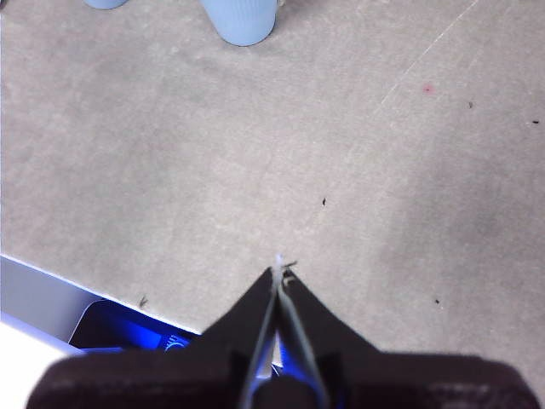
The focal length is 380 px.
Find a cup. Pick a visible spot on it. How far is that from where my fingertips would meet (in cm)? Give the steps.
Where the fingertips would meet: pixel (278, 277), depth ~ 13.4 cm
Cup: pixel (243, 21), depth ~ 30.6 cm
Forward = object depth - fingertip depth = 30.6 - 13.4 = 17.2 cm
Right of the fingertips ~ -2.9 cm
Down from the fingertips ~ -17.0 cm
Distance = sqrt(forward**2 + right**2 + down**2) = sqrt(17.2**2 + (-2.9)**2 + (-17.0)**2) = 24.4 cm
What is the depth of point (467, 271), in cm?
29.5
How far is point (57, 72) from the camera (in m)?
0.353
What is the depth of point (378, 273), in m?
0.298
